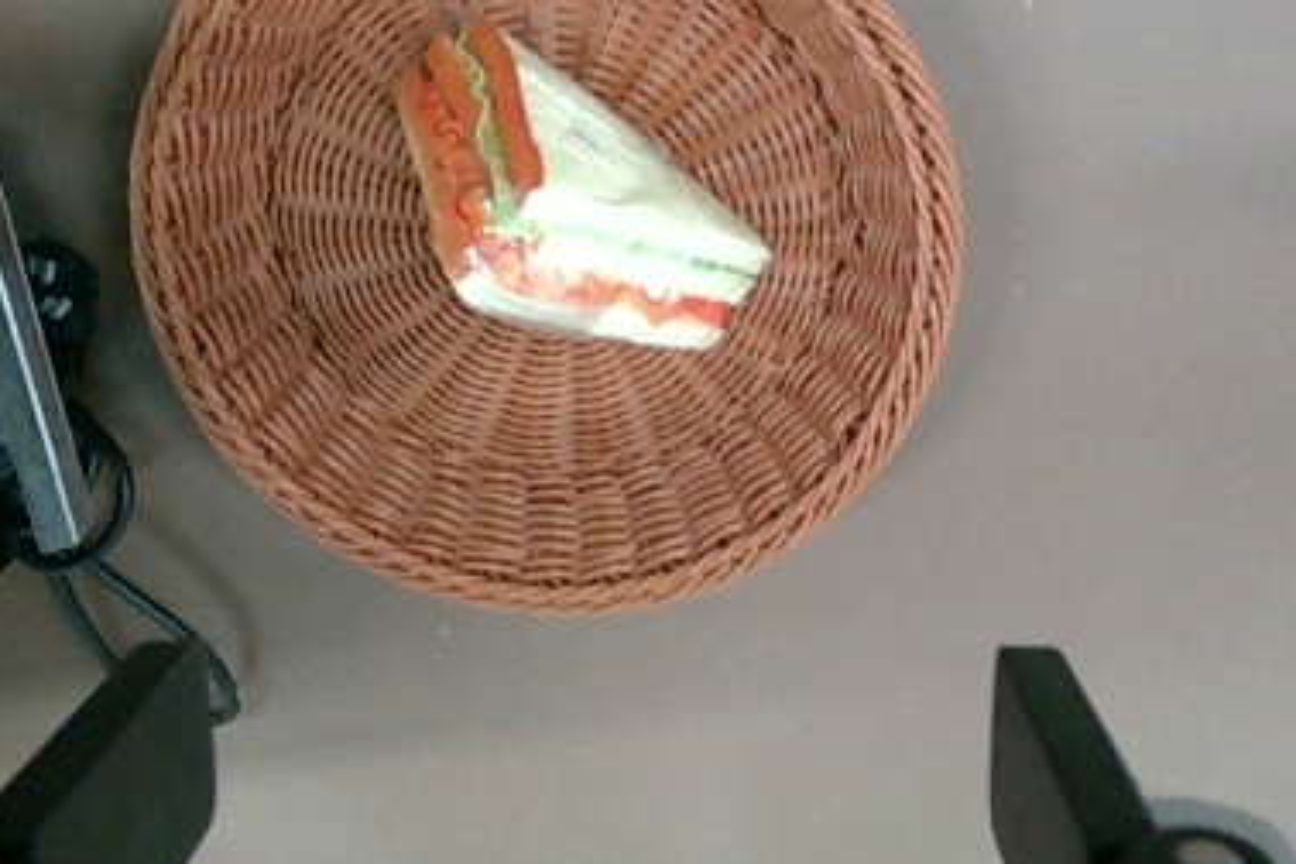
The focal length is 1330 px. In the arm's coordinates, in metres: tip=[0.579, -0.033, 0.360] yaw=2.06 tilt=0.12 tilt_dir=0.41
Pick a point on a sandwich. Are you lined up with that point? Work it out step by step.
Sandwich: pixel (567, 204)
Going straight down, the gripper lands at: (681, 119)
Offset right in the image ≈ -0.031 m
Offset up in the image ≈ -0.003 m
Image right, in the arm's axes = (cos(yaw), sin(yaw)) = (cos(2.06), sin(2.06)) = (-0.470, 0.883)
Image up, in the arm's axes = (-sin(yaw), cos(yaw)) = (-0.883, -0.470)
Move = offset right · image right + offset up · image up = -0.031 · (-0.470, 0.883) + (-0.003) · (-0.883, -0.470) = (0.017, -0.026) m
Goal = tip + move = (0.579, -0.033) + (0.017, -0.026) = (0.596, -0.059) m
Length of the move = √(0.017² + (-0.026)²) = 0.031 m
Lined up (within 0.02 m)? 0.031 ≥ 0.02, so no
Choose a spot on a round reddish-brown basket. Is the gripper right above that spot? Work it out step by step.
Round reddish-brown basket: pixel (293, 392)
Going straight down, the gripper lands at: (681, 119)
Offset right in the image ≈ -0.153 m
Offset up in the image ≈ -0.103 m
Image right, in the arm's axes = (cos(yaw), sin(yaw)) = (cos(2.06), sin(2.06)) = (-0.470, 0.883)
Image up, in the arm's axes = (-sin(yaw), cos(yaw)) = (-0.883, -0.470)
Move = offset right · image right + offset up · image up = -0.153 · (-0.470, 0.883) + (-0.103) · (-0.883, -0.470) = (0.163, -0.087) m
Goal = tip + move = (0.579, -0.033) + (0.163, -0.087) = (0.742, -0.120) m
Length of the move = √(0.163² + (-0.087)²) = 0.185 m
Lined up (within 0.02 m)? 0.185 ≥ 0.02, so no
